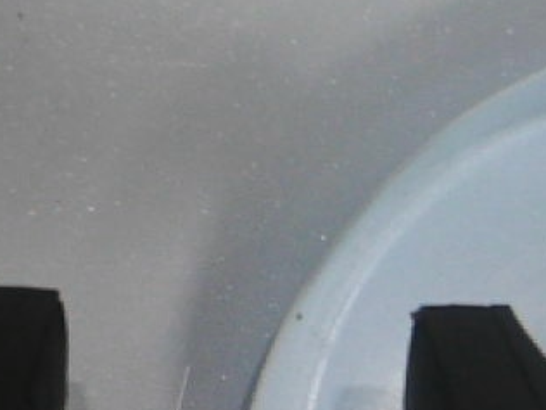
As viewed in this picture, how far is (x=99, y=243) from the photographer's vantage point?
0.165 metres

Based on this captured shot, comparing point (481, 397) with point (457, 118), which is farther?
point (457, 118)

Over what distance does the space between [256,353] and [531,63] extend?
0.081m

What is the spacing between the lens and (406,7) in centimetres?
16.8

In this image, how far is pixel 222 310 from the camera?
0.170 metres

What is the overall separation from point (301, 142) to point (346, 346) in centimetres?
4.2

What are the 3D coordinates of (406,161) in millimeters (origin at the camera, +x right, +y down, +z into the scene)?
(27, -9, 172)

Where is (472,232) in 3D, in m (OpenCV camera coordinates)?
(0.041, 0.006, 0.175)

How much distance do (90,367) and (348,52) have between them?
8.0 centimetres

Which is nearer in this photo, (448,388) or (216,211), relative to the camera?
(448,388)

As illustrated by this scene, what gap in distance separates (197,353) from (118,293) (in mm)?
20

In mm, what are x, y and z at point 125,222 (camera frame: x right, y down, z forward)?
(-29, 3, 165)

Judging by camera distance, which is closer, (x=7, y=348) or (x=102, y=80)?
(x=7, y=348)

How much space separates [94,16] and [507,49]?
8.3 cm

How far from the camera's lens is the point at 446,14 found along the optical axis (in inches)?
6.67

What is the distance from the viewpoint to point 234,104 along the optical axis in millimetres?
165

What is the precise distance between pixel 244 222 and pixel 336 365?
35 mm

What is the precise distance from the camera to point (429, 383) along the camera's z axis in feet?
0.338

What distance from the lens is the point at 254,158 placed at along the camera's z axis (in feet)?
0.549

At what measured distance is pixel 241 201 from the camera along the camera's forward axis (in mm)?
168

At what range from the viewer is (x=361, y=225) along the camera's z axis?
17.2cm
